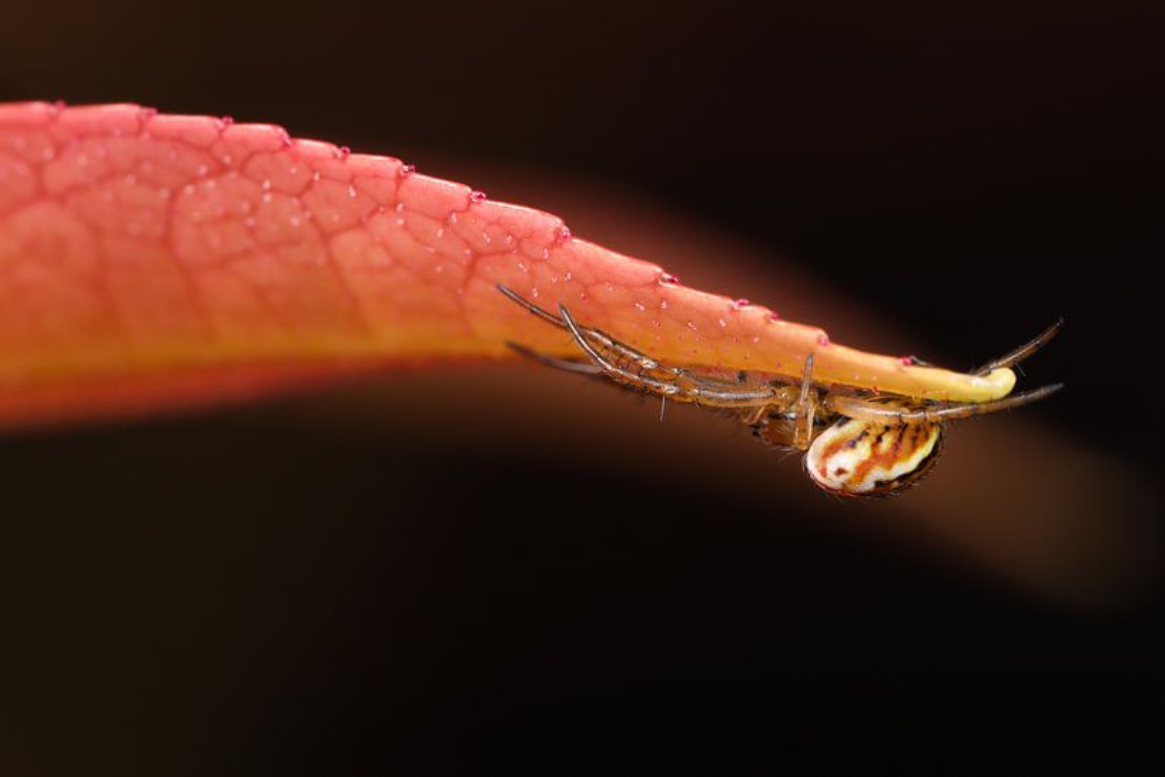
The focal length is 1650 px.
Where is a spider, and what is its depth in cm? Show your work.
Position in the image: (802, 408)
Opposite edges: (506, 344), (1054, 391)
Apparent size = √((1054 - 506)² + (391 - 344)²) = 550 px
Physical size ≈ 1.6 cm
Depth = focal length × physical size / apparent size = 1650 × 1.6 / 550 = 4.8 cm
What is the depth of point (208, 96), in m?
0.049
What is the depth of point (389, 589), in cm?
4.7
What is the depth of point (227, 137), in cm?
3.4
